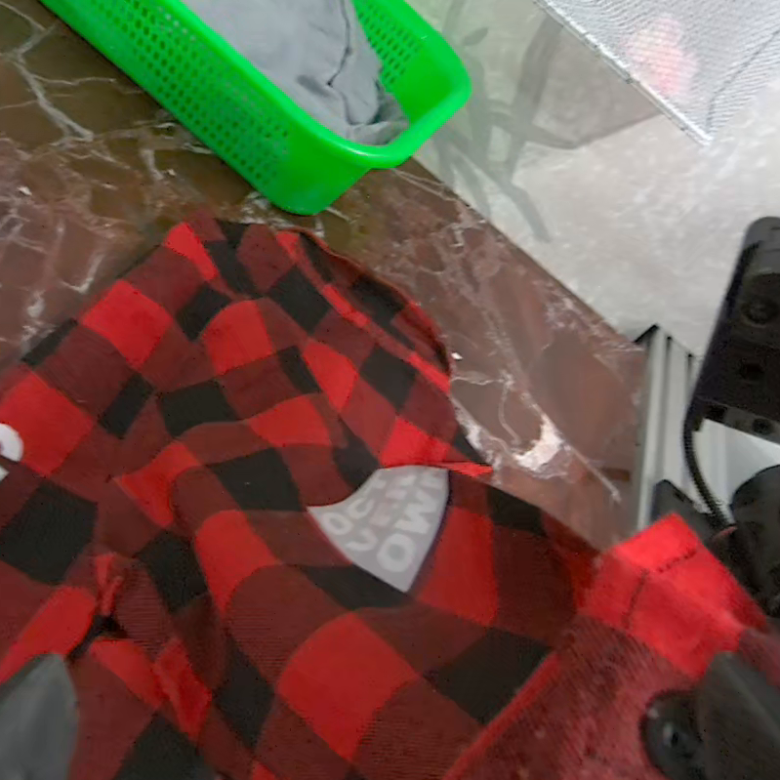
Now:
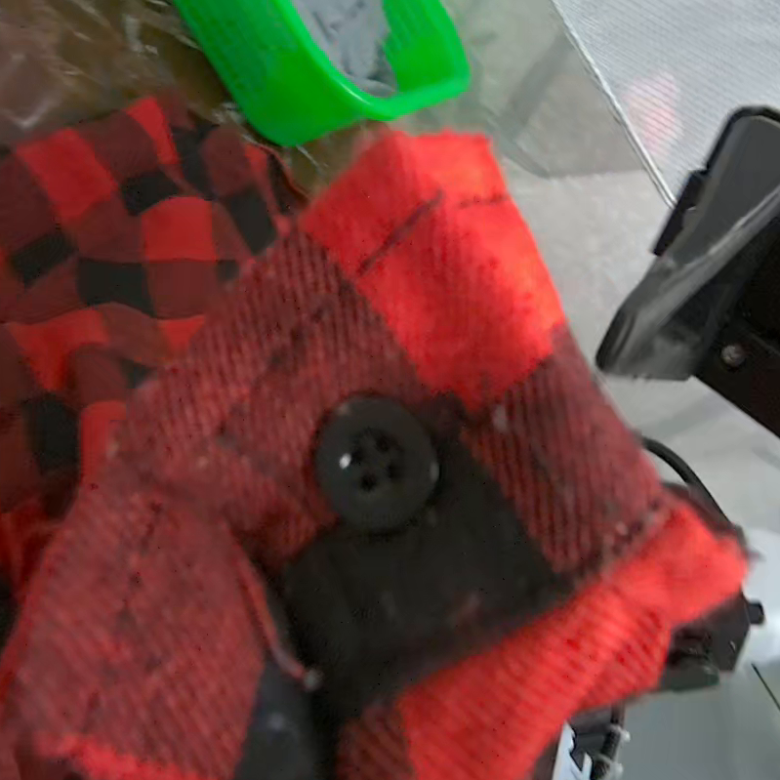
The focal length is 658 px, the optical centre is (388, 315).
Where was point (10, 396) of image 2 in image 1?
[132, 547]
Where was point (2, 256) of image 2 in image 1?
[94, 419]
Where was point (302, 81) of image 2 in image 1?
[311, 155]
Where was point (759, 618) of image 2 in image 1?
out of view
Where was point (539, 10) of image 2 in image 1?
out of view
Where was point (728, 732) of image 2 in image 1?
out of view
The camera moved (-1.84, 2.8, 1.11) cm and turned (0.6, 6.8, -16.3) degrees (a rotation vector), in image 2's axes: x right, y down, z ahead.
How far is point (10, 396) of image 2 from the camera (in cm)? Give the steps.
Same point in image 1: (132, 547)
Lens distortion: small, but non-square pixels can throw off triangulation
Estimated depth ≈ 25.8 cm
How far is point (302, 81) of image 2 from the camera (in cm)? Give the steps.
Same point in image 1: (311, 155)
Lens distortion: small, but non-square pixels can throw off triangulation
Estimated depth ≈ 43.4 cm
